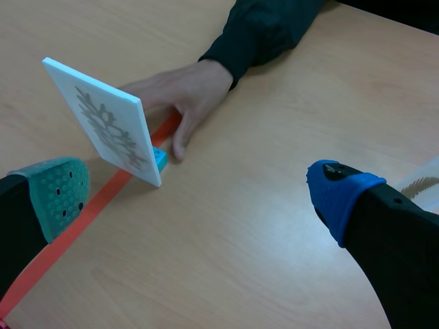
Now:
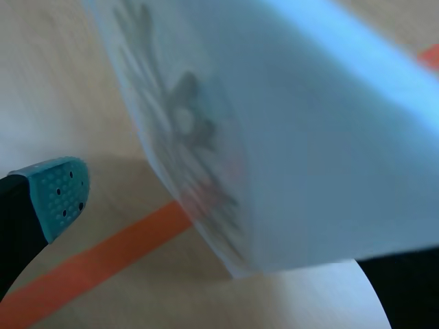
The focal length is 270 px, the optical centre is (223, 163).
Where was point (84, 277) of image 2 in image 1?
[91, 215]
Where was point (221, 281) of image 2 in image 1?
[156, 192]
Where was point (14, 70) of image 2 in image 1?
[1, 138]
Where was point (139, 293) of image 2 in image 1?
[120, 210]
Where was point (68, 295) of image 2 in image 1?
[87, 224]
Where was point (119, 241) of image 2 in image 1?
[101, 195]
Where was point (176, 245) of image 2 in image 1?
[130, 185]
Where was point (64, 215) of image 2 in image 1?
on the gripper
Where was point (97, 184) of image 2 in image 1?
hidden
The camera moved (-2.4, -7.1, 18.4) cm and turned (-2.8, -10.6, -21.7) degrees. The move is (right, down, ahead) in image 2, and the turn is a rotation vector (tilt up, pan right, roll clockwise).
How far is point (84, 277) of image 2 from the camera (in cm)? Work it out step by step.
Same point in image 1: (91, 215)
Lens distortion: small
Without the rotation = (91, 215) rotated by (2.8, 10.6, 21.7) degrees = (141, 159)
Parallax in y = 159 - 277 = -118 px
Pixels from centre = 159 - 163 = -4 px
Depth = (focal length · move down - pixels from centre · move ahead) / parallax = (270 · (-7.1) - (-4) · 18.4) / (-118) = (-1917 - (-73.6)) / (-118) = -1843.4 / (-118) = 15.6 cm
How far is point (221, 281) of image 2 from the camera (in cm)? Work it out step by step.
Same point in image 1: (156, 192)
Lens distortion: small
Without the rotation = (156, 192) rotated by (2.8, 10.6, 21.7) degrees = (203, 162)
Parallax in y = 162 - 281 = -119 px
Pixels from centre = 162 - 163 = -1 px
Depth = (focal length · move down - pixels from centre · move ahead) / parallax = (270 · (-7.1) - (-1) · 18.4) / (-119) = (-1917 - (-18.4)) / (-119) = -1898.6 / (-119) = 16.0 cm
